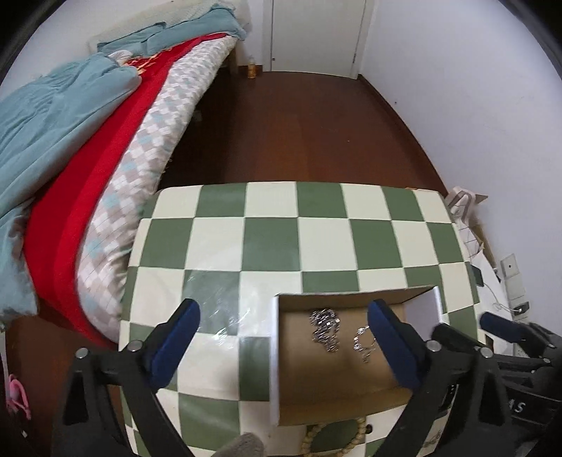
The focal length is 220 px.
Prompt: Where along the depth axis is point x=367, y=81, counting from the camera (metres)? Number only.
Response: 1.518

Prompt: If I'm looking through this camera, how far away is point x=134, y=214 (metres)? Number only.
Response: 0.321

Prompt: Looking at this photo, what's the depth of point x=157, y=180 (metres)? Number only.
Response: 0.389

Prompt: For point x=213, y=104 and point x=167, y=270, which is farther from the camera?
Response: point x=213, y=104

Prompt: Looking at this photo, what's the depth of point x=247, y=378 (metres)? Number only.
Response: 0.205

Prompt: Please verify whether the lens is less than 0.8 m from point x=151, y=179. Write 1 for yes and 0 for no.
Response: 1

